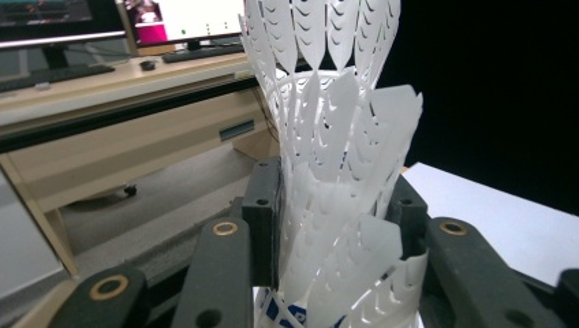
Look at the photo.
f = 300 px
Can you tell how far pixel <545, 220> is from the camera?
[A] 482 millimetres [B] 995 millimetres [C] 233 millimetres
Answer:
A
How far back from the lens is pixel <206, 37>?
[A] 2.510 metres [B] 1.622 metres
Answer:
B
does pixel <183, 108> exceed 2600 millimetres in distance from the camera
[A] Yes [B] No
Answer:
B
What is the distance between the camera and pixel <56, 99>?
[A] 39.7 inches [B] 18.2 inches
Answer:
A
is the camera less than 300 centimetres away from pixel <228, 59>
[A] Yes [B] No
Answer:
A
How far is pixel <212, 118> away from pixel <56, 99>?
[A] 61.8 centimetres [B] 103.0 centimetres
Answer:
A
